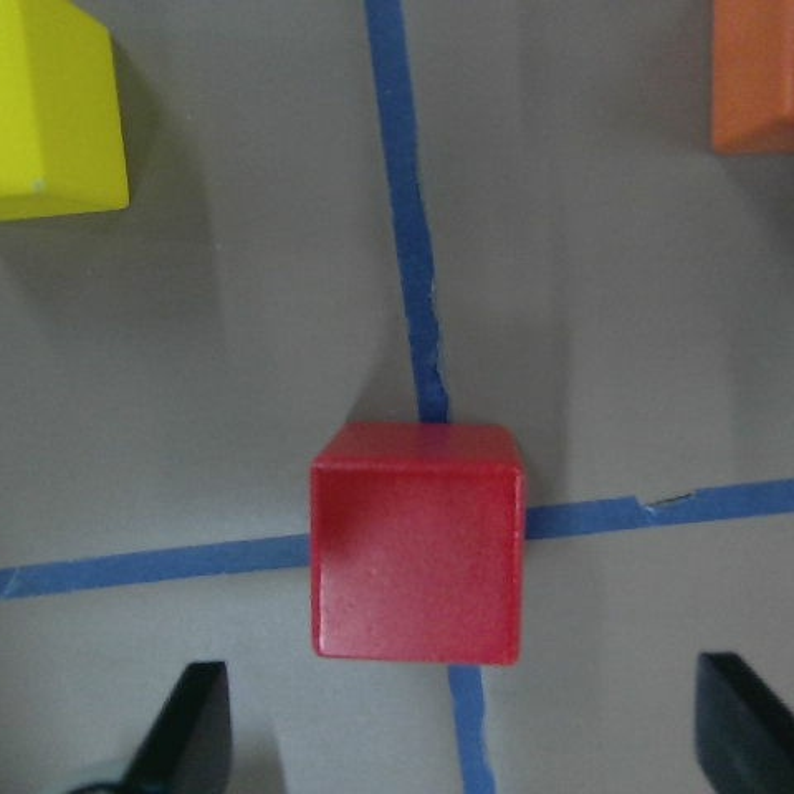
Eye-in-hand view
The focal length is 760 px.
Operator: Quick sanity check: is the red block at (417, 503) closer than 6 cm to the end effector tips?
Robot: Yes.
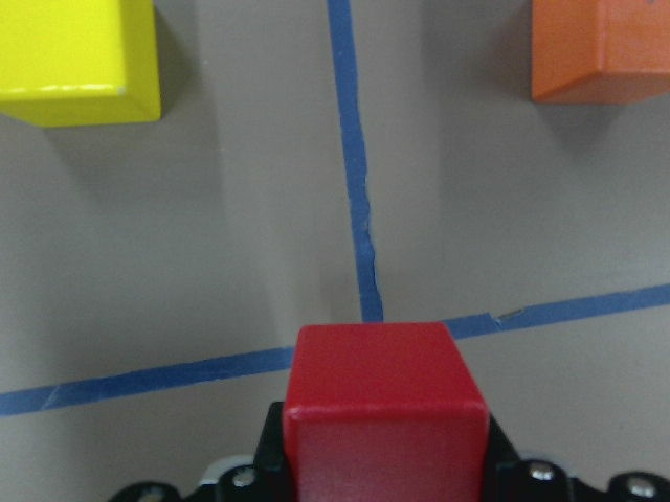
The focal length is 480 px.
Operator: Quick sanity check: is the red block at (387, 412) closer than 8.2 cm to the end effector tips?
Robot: Yes.
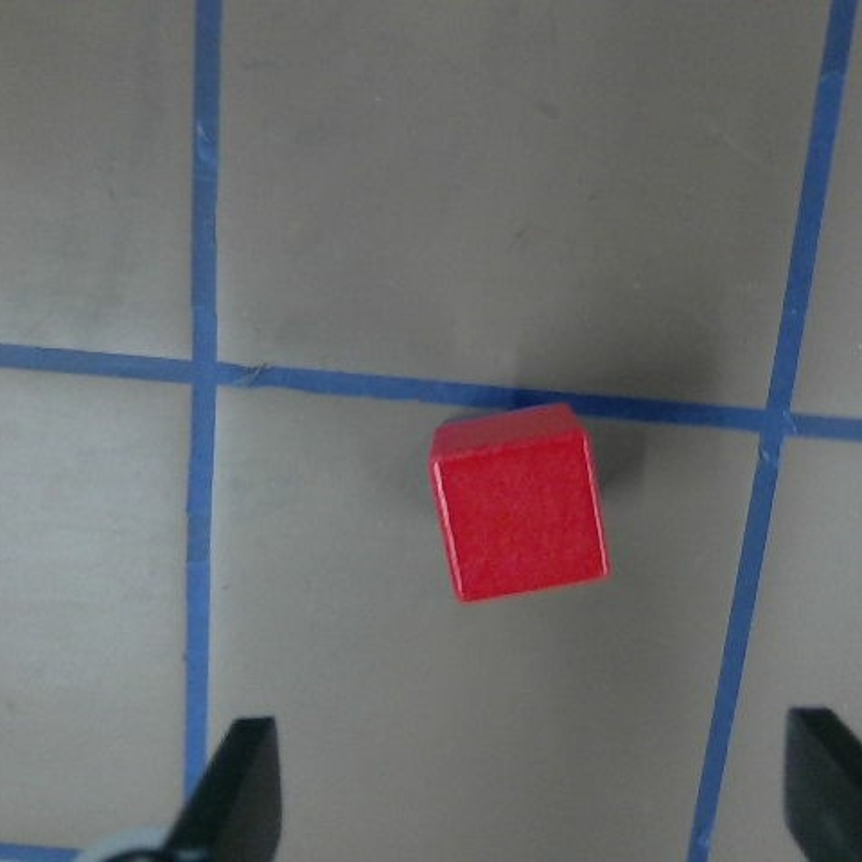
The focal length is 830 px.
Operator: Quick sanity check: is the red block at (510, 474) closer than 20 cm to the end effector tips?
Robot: Yes.
